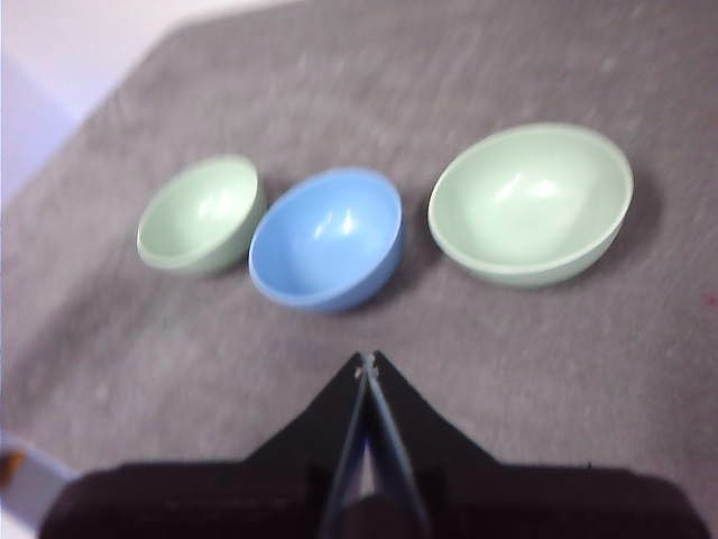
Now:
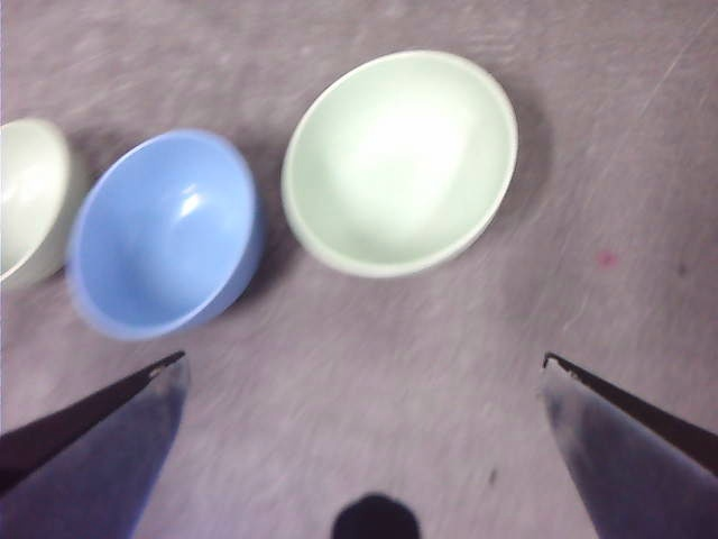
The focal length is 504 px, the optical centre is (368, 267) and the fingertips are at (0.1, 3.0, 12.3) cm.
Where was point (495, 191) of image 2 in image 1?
[611, 222]
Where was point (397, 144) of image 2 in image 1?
[522, 197]
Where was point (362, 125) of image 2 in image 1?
[495, 178]
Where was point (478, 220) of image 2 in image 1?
[594, 240]
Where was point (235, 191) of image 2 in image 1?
[384, 213]
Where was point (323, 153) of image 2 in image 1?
[461, 194]
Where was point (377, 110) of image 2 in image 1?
[509, 168]
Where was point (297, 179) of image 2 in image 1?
[438, 207]
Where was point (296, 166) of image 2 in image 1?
[441, 198]
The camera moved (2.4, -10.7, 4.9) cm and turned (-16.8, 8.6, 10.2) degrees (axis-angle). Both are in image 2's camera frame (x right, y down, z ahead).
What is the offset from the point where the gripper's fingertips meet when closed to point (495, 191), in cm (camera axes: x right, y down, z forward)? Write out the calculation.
Match in image 1: (611, 222)
Lens distortion: small
Without the rotation = (611, 222) rotated by (16.8, -8.6, -10.2) degrees = (514, 34)
Disparity in y = 34 - 191 = -157 px
Pixels from centre = 34 - 267 = -233 px
Depth = (focal length * move down - pixels from centre * move ahead) / disparity = (504 * (-10.7) - (-233) * 4.9) / (-157) = (-5392.8 - (-1141.7)) / (-157) = -4251.1 / (-157) = 27.1 cm
Right of the camera = (x - centre x) * depth / focal length = (495 - 368) * 27.1 / 504 = 6.8 cm
Down from the camera = (y - centre y) * depth / focal length = (191 - 267) * 27.1 / 504 = -4.1 cm
From the fingertips = (right, down, depth) - fingertips = (6.8, -4.1, 27.1) - (0.1, 3.0, 12.3) = (6.7, -7.1, 14.8) cm
If I closed now, would that point be between the fingertips? no
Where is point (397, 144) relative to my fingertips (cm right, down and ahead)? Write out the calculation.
Match in image 1: (522, 197)
Lens distortion: small
Without the rotation = (522, 197) rotated by (16.8, -8.6, -10.2) degrees = (424, 19)
Disparity in y = 19 - 144 = -125 px
Pixels from centre = 19 - 267 = -248 px
Depth = (focal length * move down - pixels from centre * move ahead) / disparity = (504 * (-10.7) - (-248) * 4.9) / (-125) = (-5392.8 - (-1215.2)) / (-125) = -4177.6 / (-125) = 33.4 cm
Right of the camera = (x - centre x) * depth / focal length = (397 - 368) * 33.4 / 504 = 1.9 cm
Down from the camera = (y - centre y) * depth / focal length = (144 - 267) * 33.4 / 504 = -8.2 cm
From the fingertips = (right, down, depth) - fingertips = (1.9, -8.2, 33.4) - (0.1, 3.0, 12.3) = (1.8, -11.2, 21.1) cm
If I closed now, would that point be between the fingertips? no
